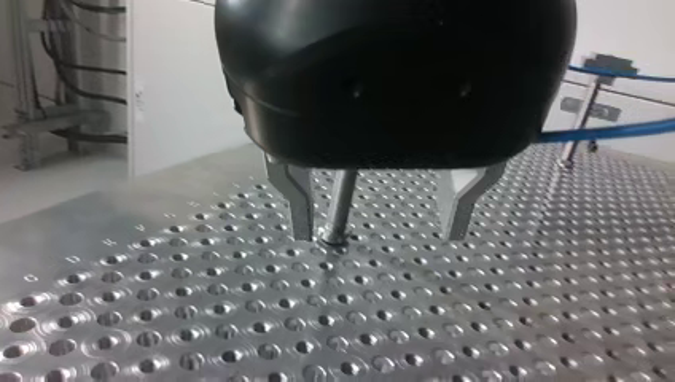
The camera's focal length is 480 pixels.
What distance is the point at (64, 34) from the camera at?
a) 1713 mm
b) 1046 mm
a) 1713 mm
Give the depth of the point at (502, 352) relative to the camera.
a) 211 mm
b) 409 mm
a) 211 mm
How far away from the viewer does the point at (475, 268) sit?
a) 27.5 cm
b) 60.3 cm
a) 27.5 cm
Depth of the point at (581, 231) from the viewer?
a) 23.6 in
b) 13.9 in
b) 13.9 in
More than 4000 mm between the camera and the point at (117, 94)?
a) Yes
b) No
b) No
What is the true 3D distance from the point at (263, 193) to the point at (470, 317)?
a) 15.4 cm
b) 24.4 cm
a) 15.4 cm
